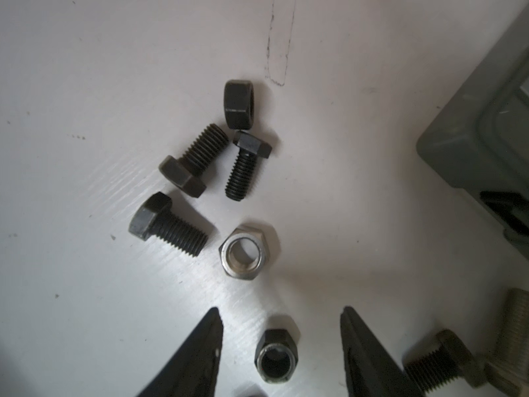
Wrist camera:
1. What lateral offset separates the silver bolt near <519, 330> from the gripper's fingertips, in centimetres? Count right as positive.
+13.1
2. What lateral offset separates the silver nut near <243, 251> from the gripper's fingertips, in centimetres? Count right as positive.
-2.0
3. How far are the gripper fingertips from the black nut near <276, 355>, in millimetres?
39
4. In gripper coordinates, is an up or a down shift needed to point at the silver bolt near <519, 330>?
down
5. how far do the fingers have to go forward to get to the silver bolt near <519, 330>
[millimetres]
16
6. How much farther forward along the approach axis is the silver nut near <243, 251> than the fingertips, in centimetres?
3.7
